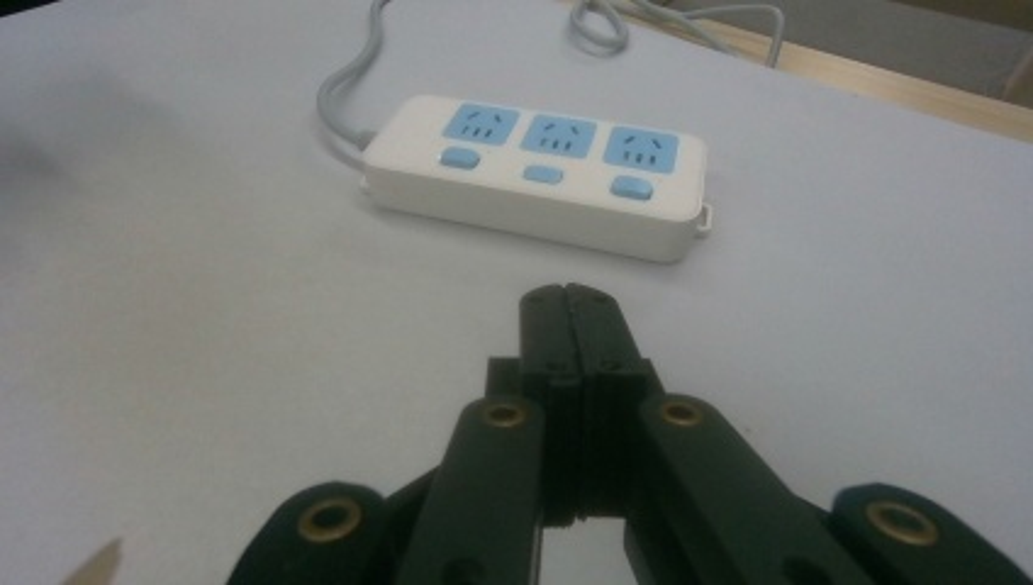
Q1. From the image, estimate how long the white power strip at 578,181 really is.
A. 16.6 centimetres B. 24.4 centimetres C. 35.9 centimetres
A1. A

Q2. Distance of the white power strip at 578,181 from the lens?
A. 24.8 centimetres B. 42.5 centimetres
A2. A

